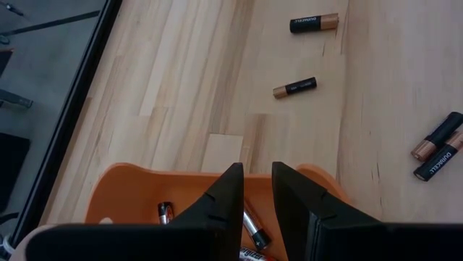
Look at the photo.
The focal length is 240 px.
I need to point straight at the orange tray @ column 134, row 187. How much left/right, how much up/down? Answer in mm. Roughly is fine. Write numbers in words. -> Left by one hundred three millimetres, down by sixty-eight millimetres
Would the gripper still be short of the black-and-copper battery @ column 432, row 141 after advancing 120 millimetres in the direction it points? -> Nope
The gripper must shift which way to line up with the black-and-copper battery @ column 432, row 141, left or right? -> Right
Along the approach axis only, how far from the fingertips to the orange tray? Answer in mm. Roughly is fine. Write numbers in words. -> Ninety-two millimetres
